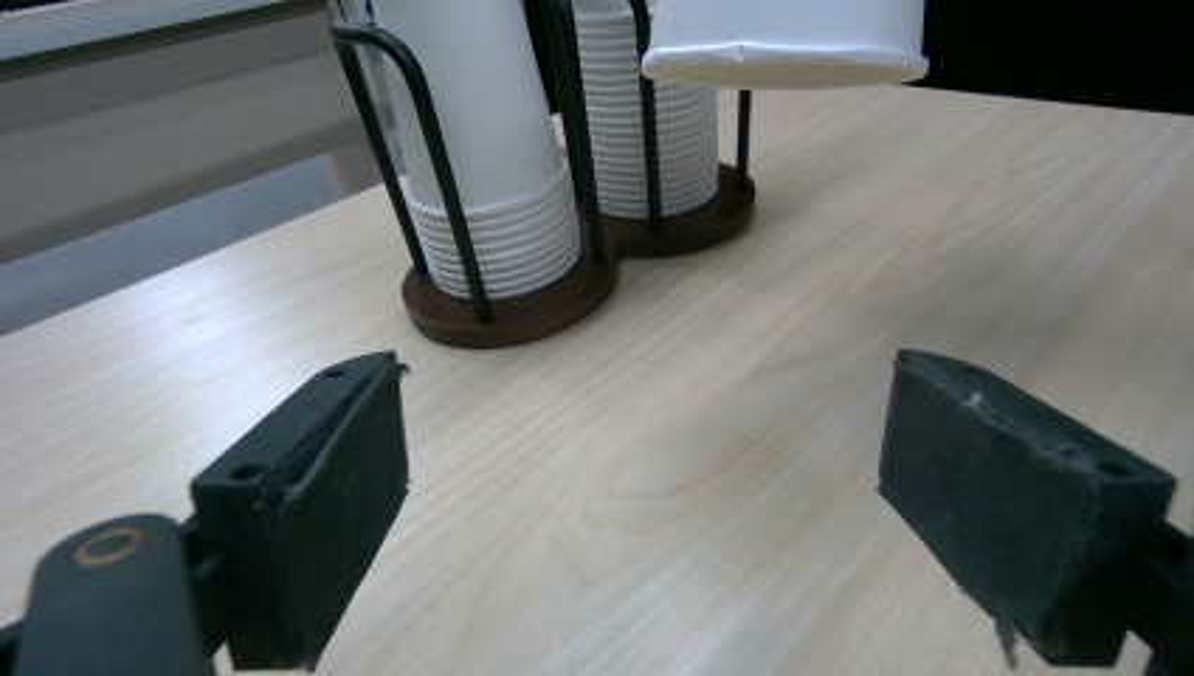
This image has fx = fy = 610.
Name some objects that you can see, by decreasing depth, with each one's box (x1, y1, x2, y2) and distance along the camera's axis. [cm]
1. white paper cup: [597, 172, 718, 217]; 31.5 cm
2. white paper cup: [597, 169, 710, 197]; 31.0 cm
3. white paper cup: [594, 141, 718, 180]; 30.2 cm
4. white paper cup: [594, 130, 715, 163]; 29.8 cm
5. white paper cup: [591, 115, 712, 146]; 29.7 cm
6. white paper cup: [589, 96, 715, 130]; 28.7 cm
7. white paper cup: [591, 84, 715, 110]; 28.4 cm
8. white paper cup: [580, 56, 639, 79]; 28.1 cm
9. white paper cup: [577, 34, 636, 54]; 27.7 cm
10. white paper cup: [580, 62, 639, 90]; 27.7 cm
11. white paper cup: [577, 20, 636, 42]; 27.5 cm
12. white paper cup: [428, 242, 580, 299]; 26.8 cm
13. white paper cup: [436, 237, 572, 279]; 26.4 cm
14. cup holder rack: [329, 0, 755, 349]; 26.2 cm
15. white paper cup: [417, 200, 574, 256]; 25.5 cm
16. white paper cup: [372, 0, 558, 208]; 22.3 cm
17. white paper cup: [642, 0, 926, 90]; 14.3 cm

